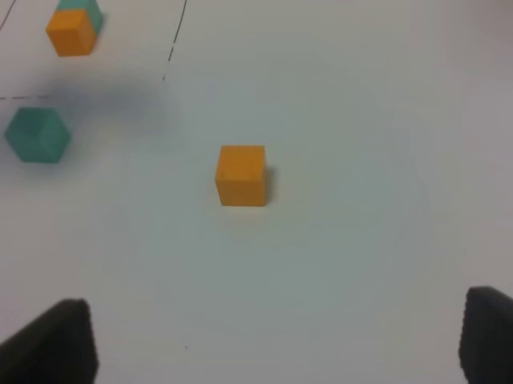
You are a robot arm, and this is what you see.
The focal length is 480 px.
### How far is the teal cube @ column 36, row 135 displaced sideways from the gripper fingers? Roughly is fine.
Looks like 8 inches to the left.

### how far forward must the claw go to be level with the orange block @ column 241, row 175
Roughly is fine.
11 inches more.

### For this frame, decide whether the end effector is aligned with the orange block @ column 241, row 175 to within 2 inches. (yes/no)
no

